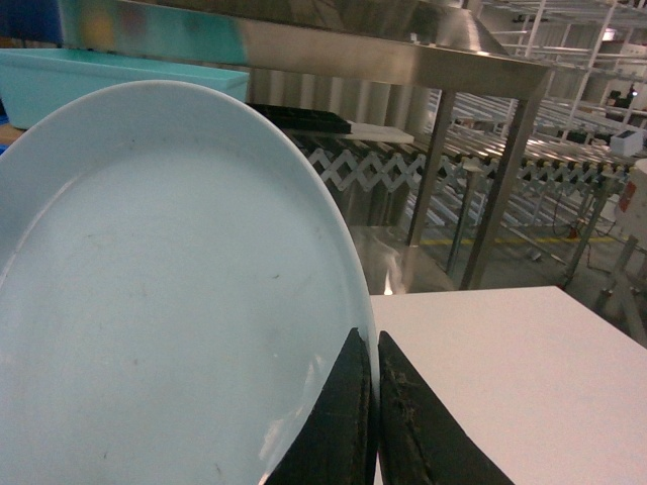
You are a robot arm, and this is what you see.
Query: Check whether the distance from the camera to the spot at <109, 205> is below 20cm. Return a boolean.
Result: True
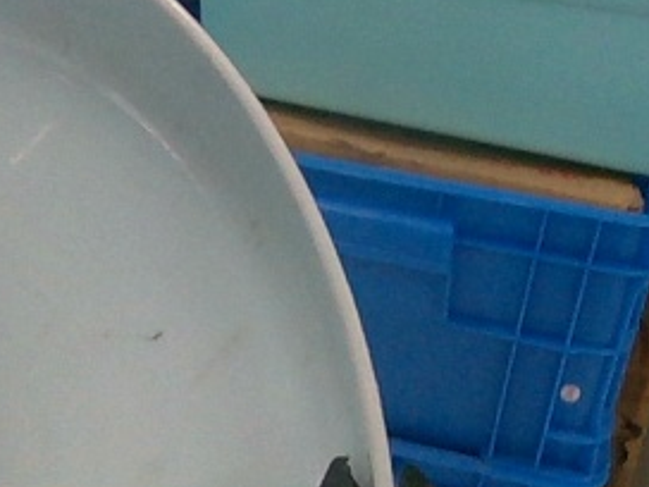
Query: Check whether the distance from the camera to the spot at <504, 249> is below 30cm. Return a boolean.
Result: False
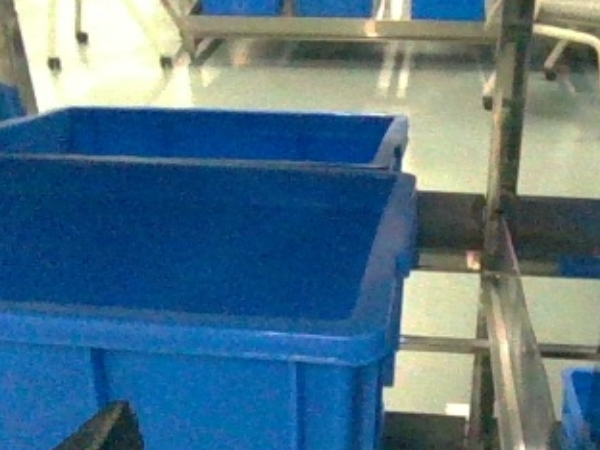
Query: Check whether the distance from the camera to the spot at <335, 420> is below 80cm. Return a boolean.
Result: True
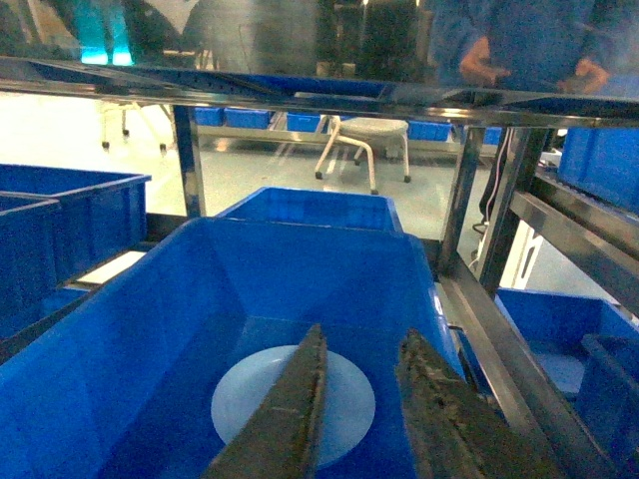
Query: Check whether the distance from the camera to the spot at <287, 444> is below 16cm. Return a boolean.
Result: True
